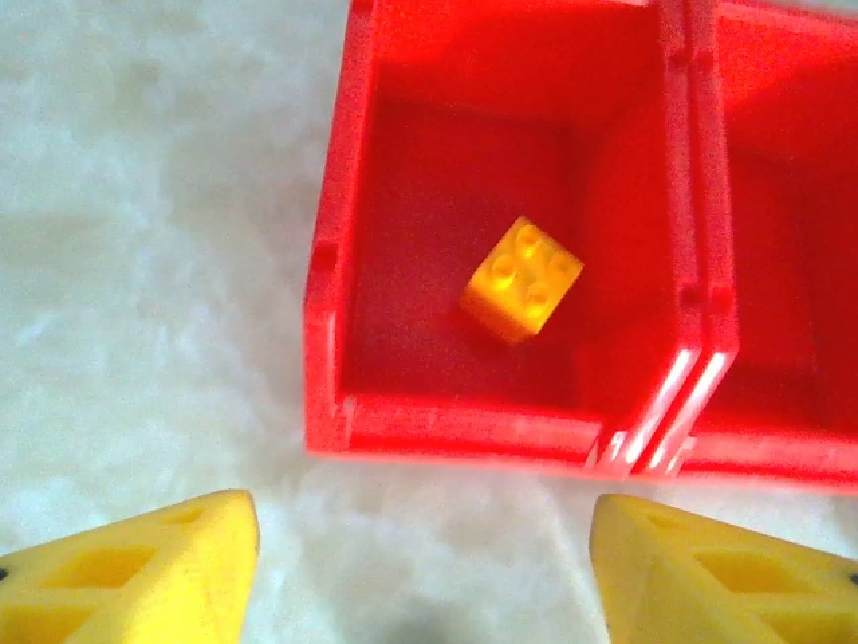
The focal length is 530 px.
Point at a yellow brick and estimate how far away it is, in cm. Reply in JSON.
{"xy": [523, 281], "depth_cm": 19.8}
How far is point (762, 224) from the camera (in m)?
0.263
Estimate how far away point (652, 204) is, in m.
0.183
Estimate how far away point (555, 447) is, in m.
0.192
